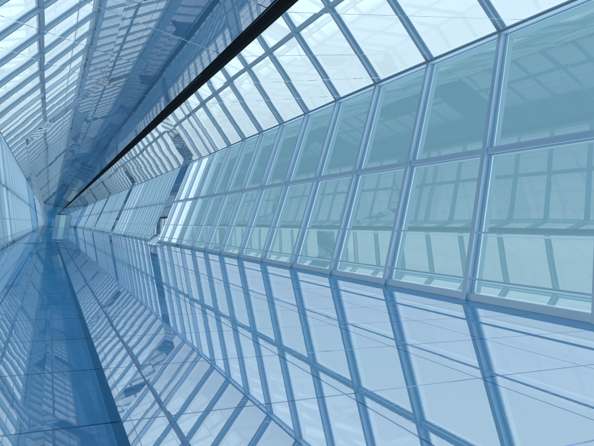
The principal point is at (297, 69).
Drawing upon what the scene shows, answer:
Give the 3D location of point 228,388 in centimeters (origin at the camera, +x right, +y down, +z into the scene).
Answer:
(-39, 183, 282)

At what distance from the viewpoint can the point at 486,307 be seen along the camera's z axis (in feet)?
21.0

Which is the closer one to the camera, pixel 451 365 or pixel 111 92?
pixel 451 365

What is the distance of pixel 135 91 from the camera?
11033mm

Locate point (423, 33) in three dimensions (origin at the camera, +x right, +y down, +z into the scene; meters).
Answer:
(2.16, -0.62, 8.37)

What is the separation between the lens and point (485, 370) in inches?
133

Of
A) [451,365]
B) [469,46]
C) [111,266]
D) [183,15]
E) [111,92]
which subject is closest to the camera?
[451,365]

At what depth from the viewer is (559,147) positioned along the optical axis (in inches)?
2111

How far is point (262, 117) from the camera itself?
15198 mm

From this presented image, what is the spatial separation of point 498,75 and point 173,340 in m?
6.89

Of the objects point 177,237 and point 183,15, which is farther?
point 177,237

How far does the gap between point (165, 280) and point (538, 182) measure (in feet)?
171

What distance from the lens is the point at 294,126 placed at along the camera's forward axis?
39.9 meters

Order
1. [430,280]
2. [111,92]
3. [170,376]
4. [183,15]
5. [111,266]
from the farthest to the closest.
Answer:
1. [430,280]
2. [111,92]
3. [111,266]
4. [183,15]
5. [170,376]

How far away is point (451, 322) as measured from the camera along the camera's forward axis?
521 cm

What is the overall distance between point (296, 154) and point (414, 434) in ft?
43.2

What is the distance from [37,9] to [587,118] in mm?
59996

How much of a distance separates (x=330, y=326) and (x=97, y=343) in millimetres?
2145

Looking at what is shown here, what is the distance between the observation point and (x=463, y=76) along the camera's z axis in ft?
174

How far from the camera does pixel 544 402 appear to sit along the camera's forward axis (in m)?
2.78

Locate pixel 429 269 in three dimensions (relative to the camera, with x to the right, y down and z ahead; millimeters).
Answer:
(11631, 17476, 43097)

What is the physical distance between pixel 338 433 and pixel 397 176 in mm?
43166

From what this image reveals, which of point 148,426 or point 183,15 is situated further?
point 183,15
